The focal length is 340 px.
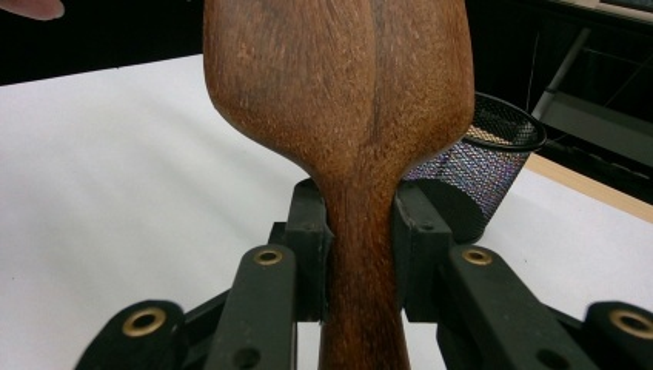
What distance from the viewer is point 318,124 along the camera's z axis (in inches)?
3.29

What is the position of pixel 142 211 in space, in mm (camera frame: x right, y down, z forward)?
(-140, 21, 254)

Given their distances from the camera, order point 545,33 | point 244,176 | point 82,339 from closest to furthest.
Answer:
1. point 82,339
2. point 244,176
3. point 545,33

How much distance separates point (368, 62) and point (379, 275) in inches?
2.04

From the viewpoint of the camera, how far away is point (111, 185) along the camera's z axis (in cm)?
27.1

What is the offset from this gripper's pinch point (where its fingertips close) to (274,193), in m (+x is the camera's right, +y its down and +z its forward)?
(-0.053, 0.001, 0.179)

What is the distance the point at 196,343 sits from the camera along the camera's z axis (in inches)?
2.43

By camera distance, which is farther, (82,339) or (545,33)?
(545,33)

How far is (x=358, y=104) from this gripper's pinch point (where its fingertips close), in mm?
39

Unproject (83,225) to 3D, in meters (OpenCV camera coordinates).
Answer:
(-0.173, 0.029, 0.237)

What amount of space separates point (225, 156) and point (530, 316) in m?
0.303

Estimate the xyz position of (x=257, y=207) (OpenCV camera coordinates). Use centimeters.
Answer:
(-5.6, 1.9, 27.5)

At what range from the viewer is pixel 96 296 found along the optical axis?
0.651ft

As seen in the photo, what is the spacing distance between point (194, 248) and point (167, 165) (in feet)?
0.343

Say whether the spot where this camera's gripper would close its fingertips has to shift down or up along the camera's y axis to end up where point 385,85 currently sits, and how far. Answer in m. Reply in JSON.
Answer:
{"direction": "up", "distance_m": 0.031}

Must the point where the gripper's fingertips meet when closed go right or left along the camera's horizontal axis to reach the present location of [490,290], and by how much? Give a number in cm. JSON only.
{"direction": "right", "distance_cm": 2.0}

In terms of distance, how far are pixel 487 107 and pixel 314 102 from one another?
0.228 m

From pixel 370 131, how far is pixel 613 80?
1890 millimetres

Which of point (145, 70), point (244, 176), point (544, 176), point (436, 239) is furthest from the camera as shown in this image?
point (145, 70)

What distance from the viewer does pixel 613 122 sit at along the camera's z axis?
52.38 inches

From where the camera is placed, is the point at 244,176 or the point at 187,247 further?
the point at 244,176

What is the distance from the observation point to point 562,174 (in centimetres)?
41.7

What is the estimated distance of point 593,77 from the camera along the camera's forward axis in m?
1.503

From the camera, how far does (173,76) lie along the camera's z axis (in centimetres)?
44.0

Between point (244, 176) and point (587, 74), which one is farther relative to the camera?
point (587, 74)

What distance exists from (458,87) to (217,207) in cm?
22.2

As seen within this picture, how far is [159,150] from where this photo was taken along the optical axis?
1.038ft
